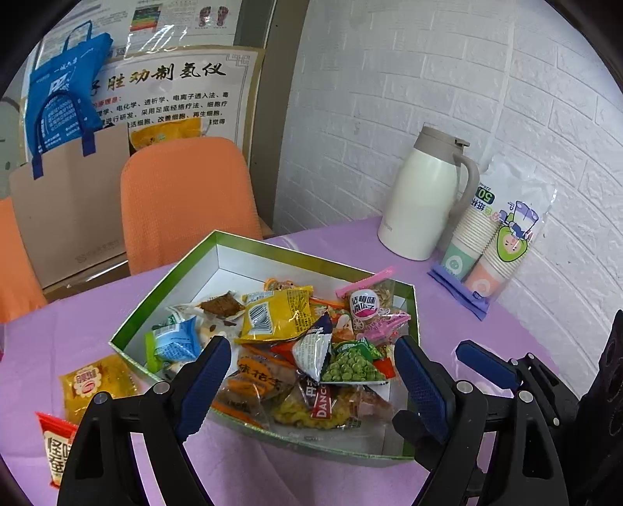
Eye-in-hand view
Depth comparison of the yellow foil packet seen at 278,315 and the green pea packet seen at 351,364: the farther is the yellow foil packet.
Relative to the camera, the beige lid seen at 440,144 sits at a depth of 321 millimetres.
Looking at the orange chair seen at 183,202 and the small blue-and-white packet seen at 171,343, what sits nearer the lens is the small blue-and-white packet.
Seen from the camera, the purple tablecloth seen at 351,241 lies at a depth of 465 millimetres.
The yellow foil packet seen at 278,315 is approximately 71 millimetres in width.
